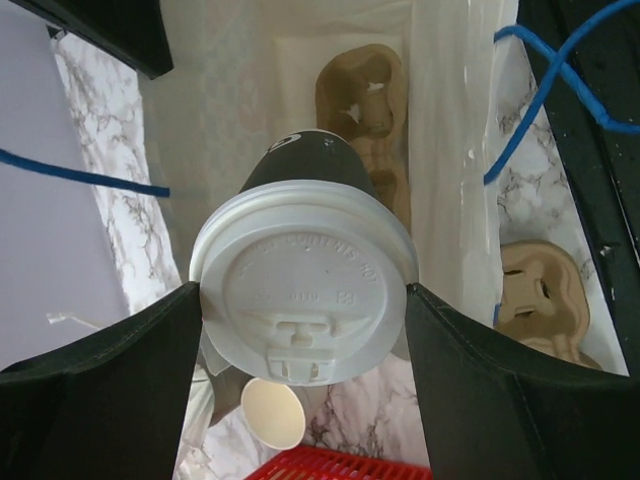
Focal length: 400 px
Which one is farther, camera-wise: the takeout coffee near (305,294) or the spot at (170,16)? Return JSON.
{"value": "spot at (170,16)"}

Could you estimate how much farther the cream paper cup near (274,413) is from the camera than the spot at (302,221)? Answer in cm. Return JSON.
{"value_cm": 36.2}

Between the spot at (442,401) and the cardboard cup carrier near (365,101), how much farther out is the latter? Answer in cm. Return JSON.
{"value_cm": 35.3}

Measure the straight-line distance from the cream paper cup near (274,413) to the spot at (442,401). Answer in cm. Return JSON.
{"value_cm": 42.9}

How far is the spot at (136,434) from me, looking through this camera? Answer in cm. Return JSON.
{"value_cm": 9.1}

